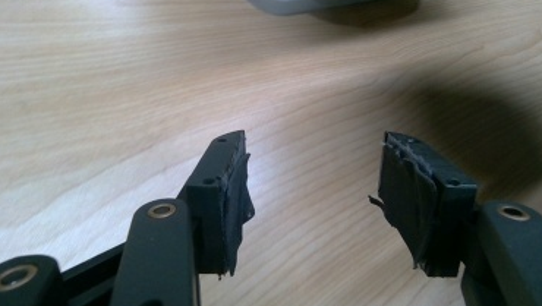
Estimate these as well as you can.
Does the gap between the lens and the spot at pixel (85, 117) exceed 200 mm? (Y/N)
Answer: N
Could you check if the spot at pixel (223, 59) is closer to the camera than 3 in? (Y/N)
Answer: N
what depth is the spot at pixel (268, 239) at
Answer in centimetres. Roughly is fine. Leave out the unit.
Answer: 15
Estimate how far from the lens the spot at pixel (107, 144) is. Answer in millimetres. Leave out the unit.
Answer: 146
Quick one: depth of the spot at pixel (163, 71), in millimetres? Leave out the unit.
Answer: 173
